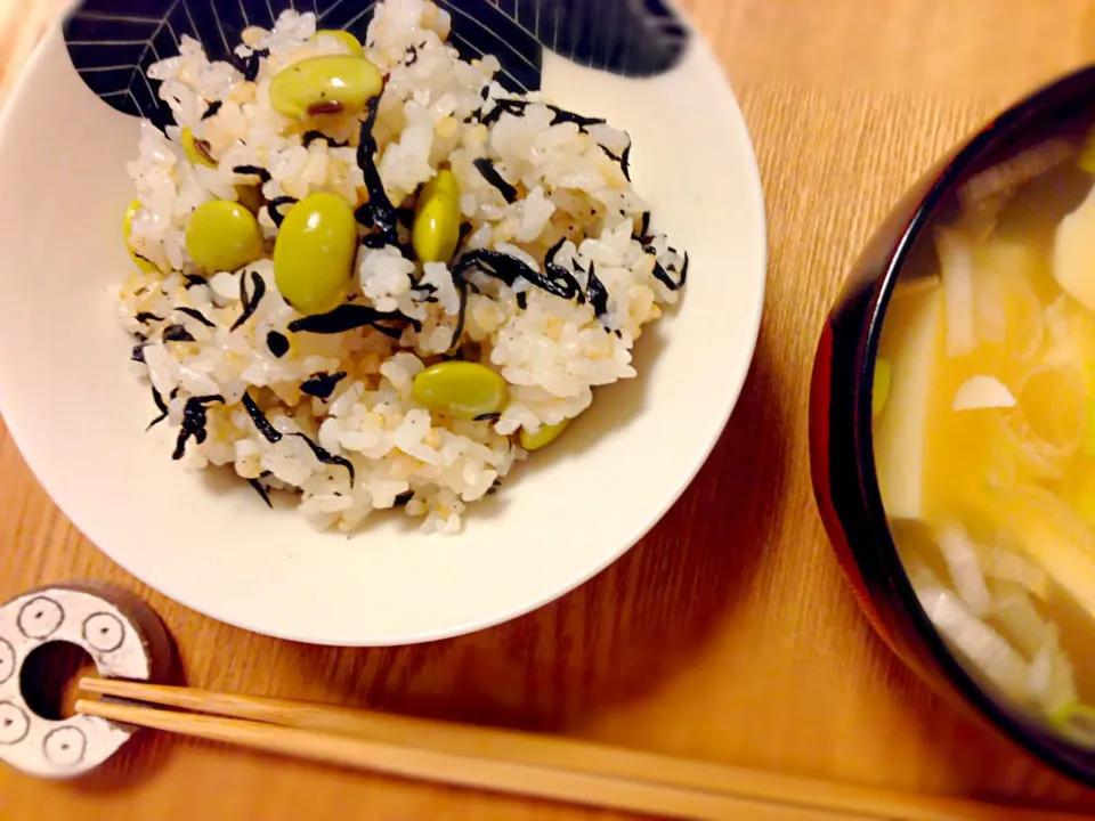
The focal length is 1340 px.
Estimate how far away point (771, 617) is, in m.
0.233
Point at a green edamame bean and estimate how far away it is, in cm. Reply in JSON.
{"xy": [316, 253], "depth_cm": 19.6}
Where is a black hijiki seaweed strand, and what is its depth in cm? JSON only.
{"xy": [374, 184], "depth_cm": 20.0}
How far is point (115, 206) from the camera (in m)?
0.222
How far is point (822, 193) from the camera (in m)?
0.242
